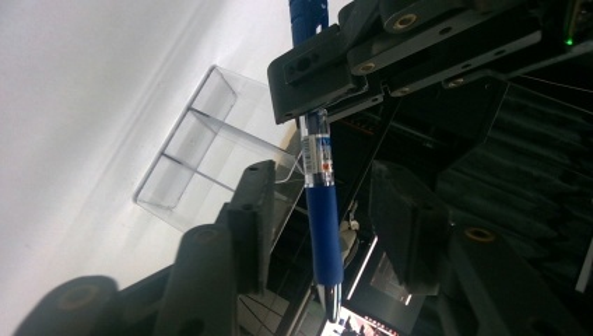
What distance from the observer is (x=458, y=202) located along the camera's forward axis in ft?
8.831

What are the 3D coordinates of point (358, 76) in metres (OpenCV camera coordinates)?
(0.022, -0.031, 0.105)

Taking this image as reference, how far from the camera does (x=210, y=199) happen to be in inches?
10.93

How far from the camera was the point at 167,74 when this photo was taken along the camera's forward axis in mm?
207

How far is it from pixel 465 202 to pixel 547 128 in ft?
3.031

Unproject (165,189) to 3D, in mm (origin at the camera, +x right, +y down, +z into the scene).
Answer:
(-106, 18, 247)

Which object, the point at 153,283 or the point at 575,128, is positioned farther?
the point at 575,128

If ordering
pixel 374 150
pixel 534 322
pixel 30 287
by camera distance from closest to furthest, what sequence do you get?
1. pixel 534 322
2. pixel 30 287
3. pixel 374 150

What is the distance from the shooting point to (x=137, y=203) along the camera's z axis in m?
0.229

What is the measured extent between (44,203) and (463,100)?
192.9cm

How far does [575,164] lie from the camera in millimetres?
2528

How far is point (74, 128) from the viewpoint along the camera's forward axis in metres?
0.164

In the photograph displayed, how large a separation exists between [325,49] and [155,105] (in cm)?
15.2

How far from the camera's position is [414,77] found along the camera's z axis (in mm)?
114

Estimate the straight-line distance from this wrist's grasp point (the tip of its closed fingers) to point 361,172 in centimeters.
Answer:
116.0

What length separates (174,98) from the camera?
0.223 metres

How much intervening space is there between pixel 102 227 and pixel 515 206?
3.149m

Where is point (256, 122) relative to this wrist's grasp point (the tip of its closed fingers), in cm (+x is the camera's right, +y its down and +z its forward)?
(-3.9, -4.1, 11.8)

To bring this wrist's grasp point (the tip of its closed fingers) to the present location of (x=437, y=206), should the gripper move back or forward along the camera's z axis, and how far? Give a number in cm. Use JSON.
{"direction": "back", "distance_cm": 3.7}

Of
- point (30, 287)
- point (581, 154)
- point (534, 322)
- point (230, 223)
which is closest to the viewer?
point (534, 322)

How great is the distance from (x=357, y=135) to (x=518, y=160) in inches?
63.86

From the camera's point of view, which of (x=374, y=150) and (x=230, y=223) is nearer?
(x=230, y=223)

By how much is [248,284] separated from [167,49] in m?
0.177

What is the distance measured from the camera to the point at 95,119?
0.568 ft

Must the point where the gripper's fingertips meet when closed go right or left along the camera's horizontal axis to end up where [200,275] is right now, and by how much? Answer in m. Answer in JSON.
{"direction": "left", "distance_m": 0.027}

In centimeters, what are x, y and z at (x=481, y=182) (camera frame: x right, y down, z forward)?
(163.5, 13.5, 266.0)
